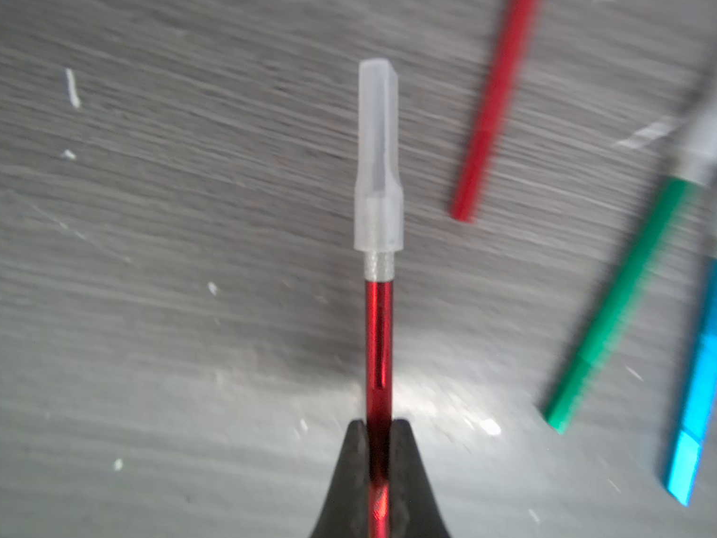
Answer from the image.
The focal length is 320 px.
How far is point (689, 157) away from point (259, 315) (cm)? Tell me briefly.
16.0 centimeters or so.
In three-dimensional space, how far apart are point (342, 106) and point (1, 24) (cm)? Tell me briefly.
9.5 centimeters
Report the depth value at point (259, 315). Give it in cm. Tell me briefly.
11.0 centimeters.
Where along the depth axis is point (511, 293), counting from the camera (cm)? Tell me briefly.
Roughly 11.3 centimeters from the viewpoint.
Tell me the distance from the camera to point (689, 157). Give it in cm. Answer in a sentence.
The depth is 10.6 centimeters.
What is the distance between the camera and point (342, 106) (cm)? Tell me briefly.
Depth: 9.8 centimeters.
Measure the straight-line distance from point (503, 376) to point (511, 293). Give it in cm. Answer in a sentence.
The distance is about 3.0 centimeters.
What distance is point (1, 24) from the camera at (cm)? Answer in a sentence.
It's about 9.1 centimeters away.
